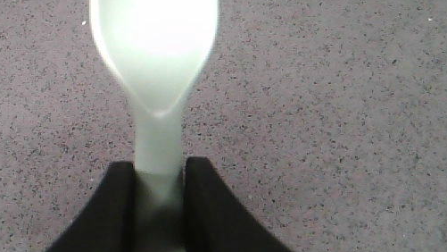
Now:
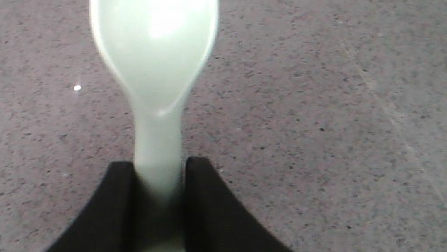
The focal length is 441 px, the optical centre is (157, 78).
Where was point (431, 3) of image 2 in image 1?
out of view
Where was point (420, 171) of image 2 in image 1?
out of view
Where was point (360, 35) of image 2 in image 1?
out of view
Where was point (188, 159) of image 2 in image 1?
on the gripper
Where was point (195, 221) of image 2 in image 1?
on the gripper
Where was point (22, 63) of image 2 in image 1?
[238, 15]
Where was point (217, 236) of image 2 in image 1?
on the gripper
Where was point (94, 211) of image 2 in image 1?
on the gripper
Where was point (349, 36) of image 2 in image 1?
out of view
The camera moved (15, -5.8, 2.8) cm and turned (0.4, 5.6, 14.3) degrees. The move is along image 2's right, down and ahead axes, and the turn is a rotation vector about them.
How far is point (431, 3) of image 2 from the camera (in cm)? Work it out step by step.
Match in image 1: out of view, so can't triangulate
Depth by eye ≈ 44.6 cm
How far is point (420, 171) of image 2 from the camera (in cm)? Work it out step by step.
Match in image 1: out of view, so can't triangulate
Depth by eye ≈ 38.6 cm
